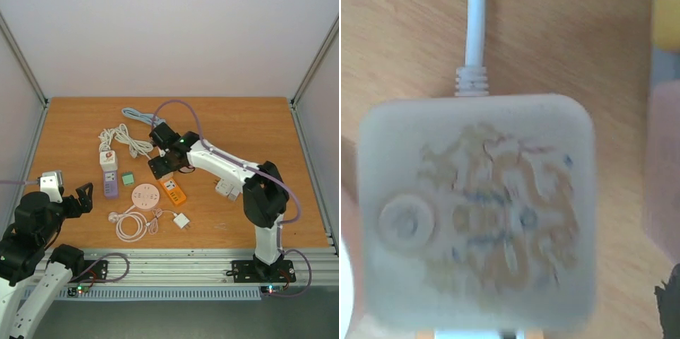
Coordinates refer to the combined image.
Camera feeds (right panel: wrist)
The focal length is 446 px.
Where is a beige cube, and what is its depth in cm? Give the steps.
Position in the image: (477, 213)
Edges: (360, 213), (594, 213)
Apparent size = 594 - 360 = 234 px
True size ≈ 5.5 cm
Distance from the camera = focal length × true size / apparent size = 446 × 5.5 / 234 = 10.5 cm
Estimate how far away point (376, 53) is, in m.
0.192
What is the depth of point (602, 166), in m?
0.190
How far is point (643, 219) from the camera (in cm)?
18.6
